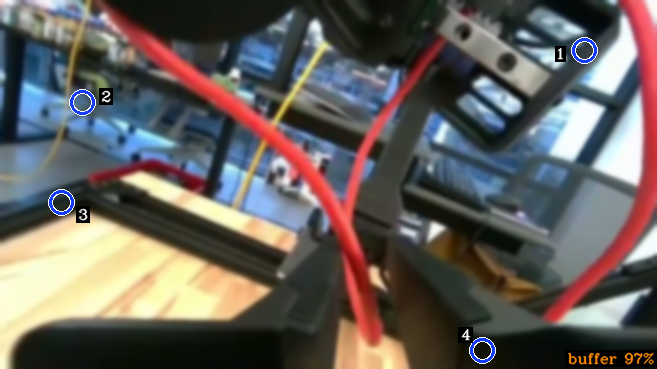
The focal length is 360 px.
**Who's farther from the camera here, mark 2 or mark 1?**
It's mark 2.

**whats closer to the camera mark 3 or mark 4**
Mark 4 is nearer the lens.

